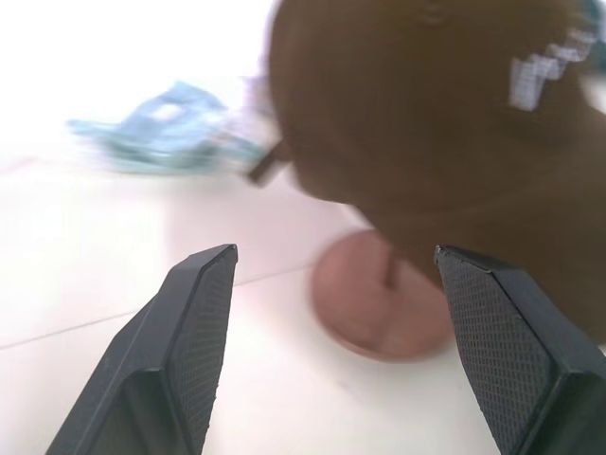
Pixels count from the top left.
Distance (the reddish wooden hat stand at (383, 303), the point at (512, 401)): 9.7 inches
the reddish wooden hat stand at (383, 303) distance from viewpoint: 12.2 inches
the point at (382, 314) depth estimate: 11.9 inches
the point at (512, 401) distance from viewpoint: 2.7 inches
